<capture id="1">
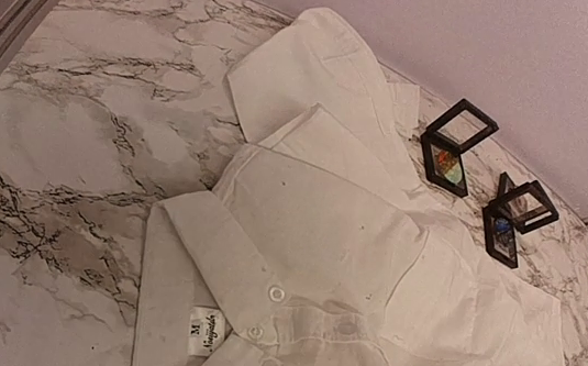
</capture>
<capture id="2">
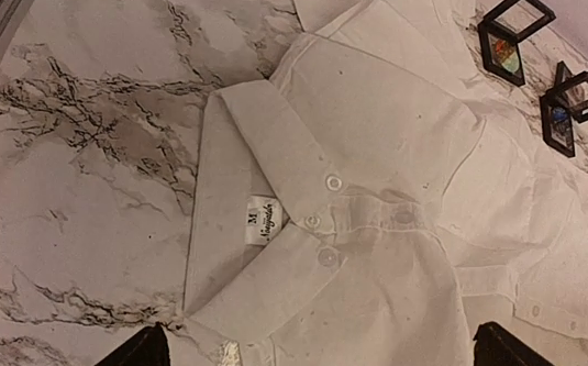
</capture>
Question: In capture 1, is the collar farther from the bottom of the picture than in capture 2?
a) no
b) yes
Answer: a

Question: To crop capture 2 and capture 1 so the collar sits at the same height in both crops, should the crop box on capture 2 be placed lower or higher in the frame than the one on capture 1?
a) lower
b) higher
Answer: b

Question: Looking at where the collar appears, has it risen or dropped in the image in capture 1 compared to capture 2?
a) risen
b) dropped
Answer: b

